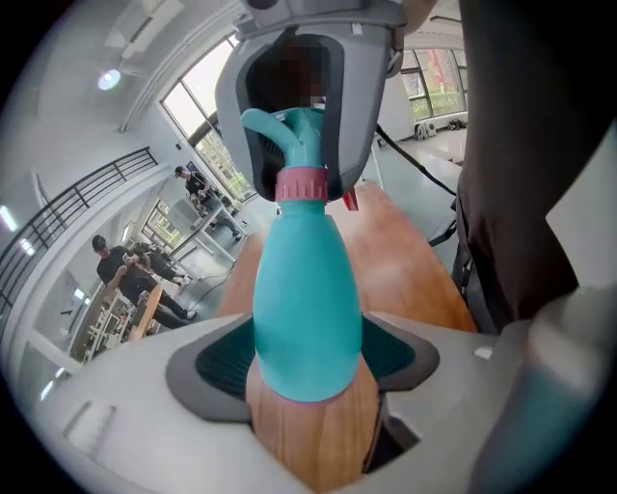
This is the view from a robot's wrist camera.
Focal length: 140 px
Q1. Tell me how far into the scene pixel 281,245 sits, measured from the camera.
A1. 9.3 centimetres

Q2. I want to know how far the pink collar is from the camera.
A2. 8.7 centimetres

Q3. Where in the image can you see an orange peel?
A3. Can't see any orange peel

